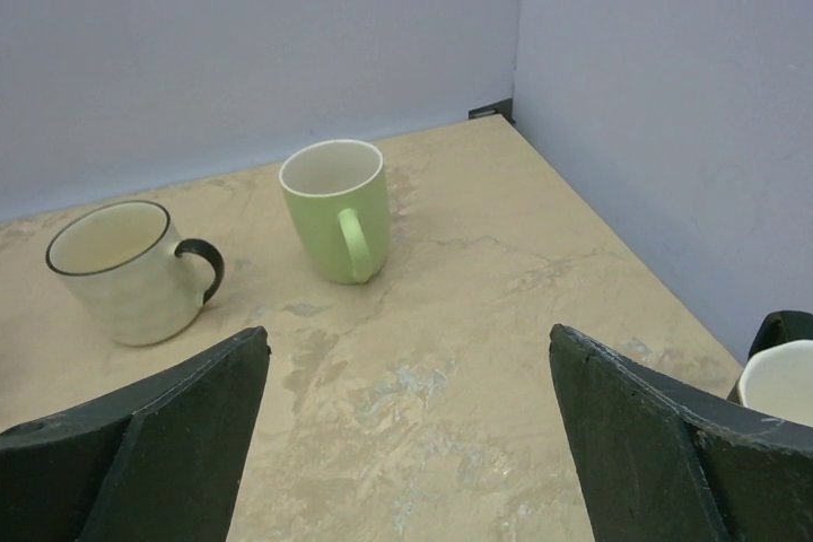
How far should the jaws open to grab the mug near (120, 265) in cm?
12 cm
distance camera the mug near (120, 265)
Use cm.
34 cm
